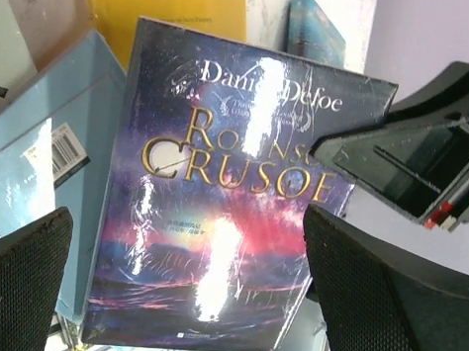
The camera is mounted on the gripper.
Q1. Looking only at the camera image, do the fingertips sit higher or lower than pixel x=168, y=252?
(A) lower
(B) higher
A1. (B)

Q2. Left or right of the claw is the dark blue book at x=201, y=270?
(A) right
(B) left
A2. (A)

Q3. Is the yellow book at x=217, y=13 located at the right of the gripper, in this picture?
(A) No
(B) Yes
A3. (B)

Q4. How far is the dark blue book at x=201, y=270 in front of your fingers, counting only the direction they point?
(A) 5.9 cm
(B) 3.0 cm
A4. (B)

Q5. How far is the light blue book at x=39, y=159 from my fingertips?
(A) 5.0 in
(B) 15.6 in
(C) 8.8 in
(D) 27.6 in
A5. (A)

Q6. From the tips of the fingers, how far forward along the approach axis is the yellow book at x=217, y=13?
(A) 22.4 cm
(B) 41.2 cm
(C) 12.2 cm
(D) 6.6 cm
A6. (A)

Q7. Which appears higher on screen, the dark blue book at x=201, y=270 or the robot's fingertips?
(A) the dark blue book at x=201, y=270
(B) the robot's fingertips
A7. (B)

